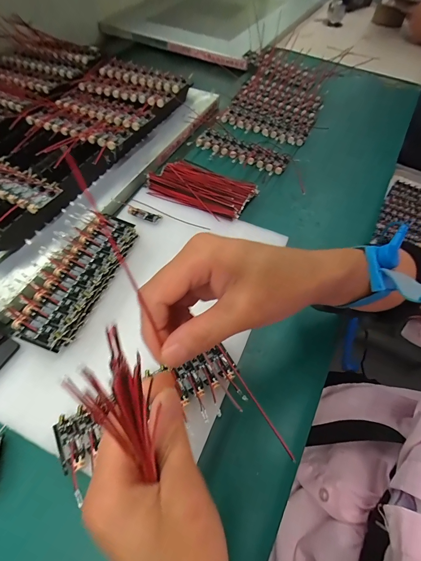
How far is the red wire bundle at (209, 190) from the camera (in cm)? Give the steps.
Edges: (151, 173), (247, 204)
Physical span ≈ 14.4 cm
Apparent span = √((247 - 151)² + (204 - 173)²) = 101 px
Focal length ≈ 300 px
Distance from the camera = focal length × physical span / apparent span = 300 × 14.4 / 101 = 42.8 cm
